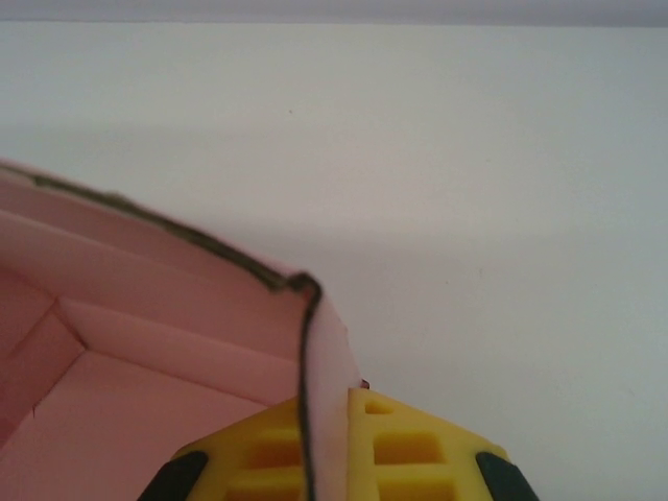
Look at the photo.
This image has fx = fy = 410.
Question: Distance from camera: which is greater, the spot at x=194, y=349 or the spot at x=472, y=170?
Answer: the spot at x=472, y=170

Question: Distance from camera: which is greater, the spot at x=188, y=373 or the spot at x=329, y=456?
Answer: the spot at x=188, y=373

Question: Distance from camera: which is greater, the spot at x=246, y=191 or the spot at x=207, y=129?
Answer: the spot at x=207, y=129

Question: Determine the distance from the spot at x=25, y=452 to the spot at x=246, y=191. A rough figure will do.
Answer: about 17 centimeters

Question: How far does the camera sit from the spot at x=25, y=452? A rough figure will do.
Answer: about 17 centimeters

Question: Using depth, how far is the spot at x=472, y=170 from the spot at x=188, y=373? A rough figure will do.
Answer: about 22 centimeters

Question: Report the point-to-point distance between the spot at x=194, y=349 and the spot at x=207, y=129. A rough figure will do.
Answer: about 20 centimeters

